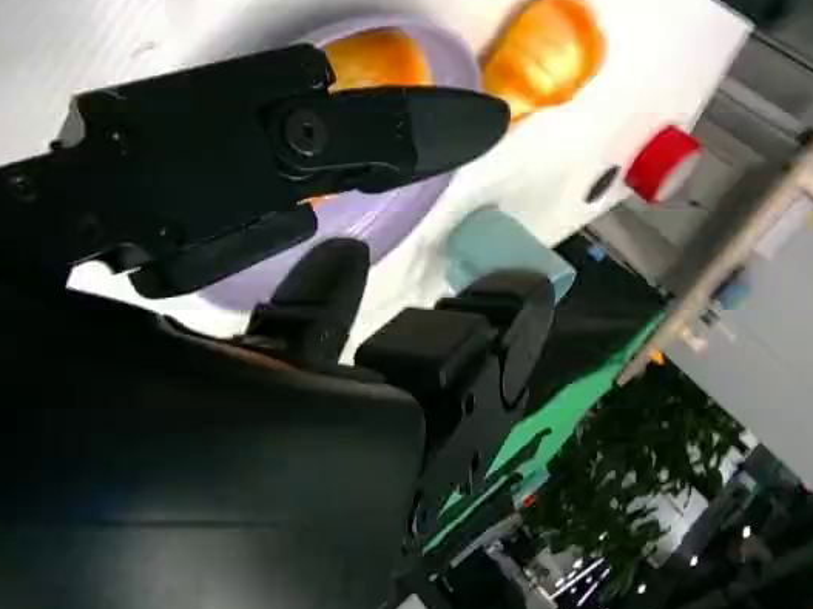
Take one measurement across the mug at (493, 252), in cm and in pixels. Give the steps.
Actual span ≈ 10.6 cm
Edge pixels: (443, 247), (565, 260)
Span in the image = √((565 − 443)² + (260 − 247)²) = 123 px
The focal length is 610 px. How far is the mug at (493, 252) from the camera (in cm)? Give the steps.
Distance = focal length × actual span ÷ span in the image = 610 × 10.6 ÷ 123 = 52.6 cm
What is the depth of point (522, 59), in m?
0.37
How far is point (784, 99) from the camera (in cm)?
202.2
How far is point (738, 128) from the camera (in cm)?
203.9
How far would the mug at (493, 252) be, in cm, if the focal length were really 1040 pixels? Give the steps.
Distance = focal length × actual span ÷ span in the image = 1040 × 10.6 ÷ 123 = 89.6 cm
